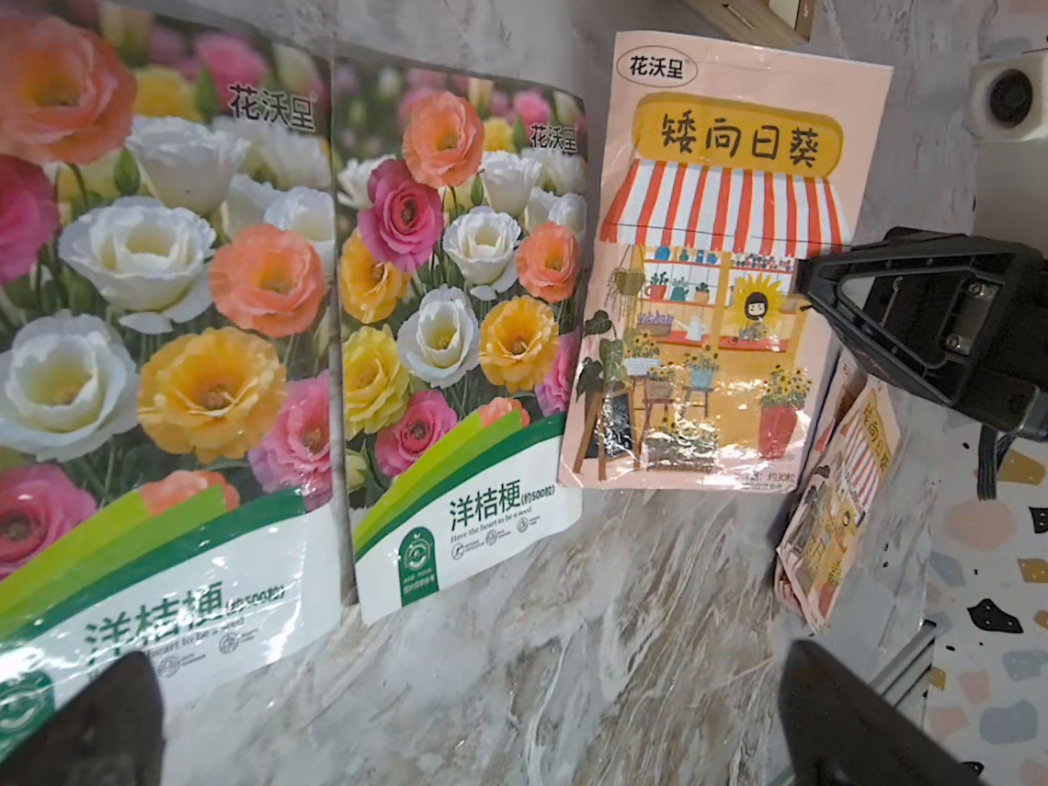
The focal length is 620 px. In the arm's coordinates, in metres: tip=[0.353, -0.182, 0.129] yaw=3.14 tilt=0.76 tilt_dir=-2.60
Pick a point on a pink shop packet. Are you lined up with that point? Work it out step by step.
Pink shop packet: at (715, 270)
Going straight down, the gripper lands at: (236, 482)
Error right in the image ~ 0.181 m
Error up in the image ~ 0.055 m
Image right, in the arm's axes = (cos(yaw), sin(yaw)) = (cos(3.14), sin(3.14)) = (-1.000, 0.002)
Image up, in the arm's axes = (-sin(yaw), cos(yaw)) = (-0.002, -1.000)
Move = error right * image right + error up * image up = 0.181 * (-1.000, 0.002) + 0.055 * (-0.002, -1.000) = (-0.181, -0.055) m
Goal = tip + move = (0.353, -0.182) + (-0.181, -0.055) = (0.172, -0.237) m
Length of the move = sqrt((-0.181)**2 + (-0.055)**2) = 0.189 m
Lined up (within 0.02 m)? 0.189 >= 0.02, so no
